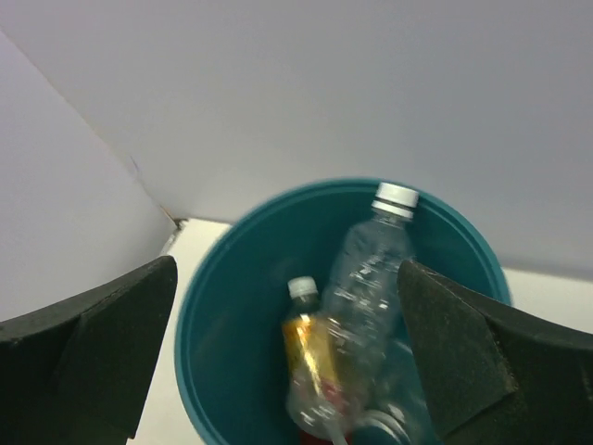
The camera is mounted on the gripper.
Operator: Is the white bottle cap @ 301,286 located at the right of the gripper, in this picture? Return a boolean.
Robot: True
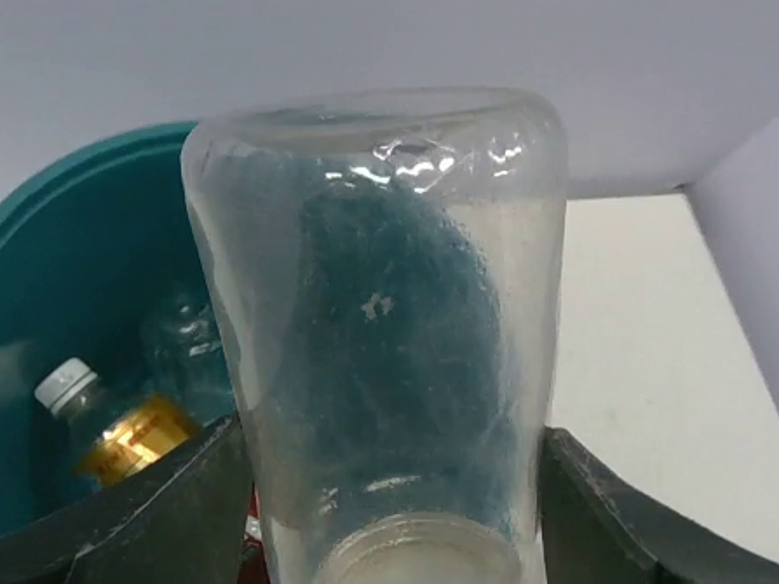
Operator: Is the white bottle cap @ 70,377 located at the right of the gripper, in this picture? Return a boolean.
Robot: False
